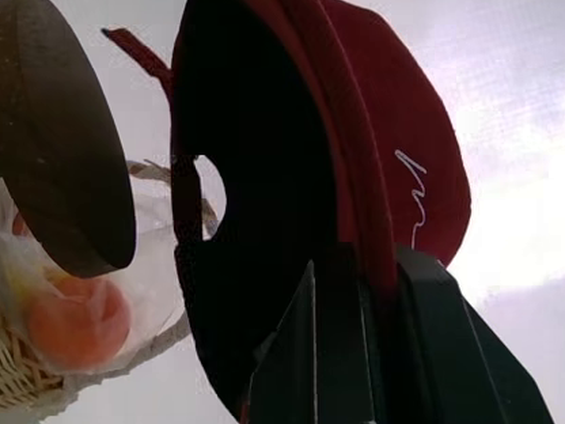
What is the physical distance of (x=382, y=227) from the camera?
80mm

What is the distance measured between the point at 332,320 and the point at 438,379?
15mm

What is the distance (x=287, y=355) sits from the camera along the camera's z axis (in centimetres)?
6.7

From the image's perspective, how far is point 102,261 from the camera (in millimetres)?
188

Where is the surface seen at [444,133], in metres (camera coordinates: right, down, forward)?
(0.045, -0.022, 0.149)

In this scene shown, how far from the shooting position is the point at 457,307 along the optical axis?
0.238 ft

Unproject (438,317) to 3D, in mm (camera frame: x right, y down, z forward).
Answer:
(21, 14, 71)

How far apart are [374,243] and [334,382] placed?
0.96 inches

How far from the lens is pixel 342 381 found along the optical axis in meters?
0.062

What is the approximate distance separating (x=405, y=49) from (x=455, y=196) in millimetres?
44

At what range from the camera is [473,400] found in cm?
6.1

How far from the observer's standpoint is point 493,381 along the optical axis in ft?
0.210

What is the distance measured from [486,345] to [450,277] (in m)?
0.012

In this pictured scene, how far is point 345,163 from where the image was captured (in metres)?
0.082

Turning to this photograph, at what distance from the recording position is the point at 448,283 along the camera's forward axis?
0.077 meters

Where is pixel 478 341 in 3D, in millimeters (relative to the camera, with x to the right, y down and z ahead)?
(25, 17, 69)
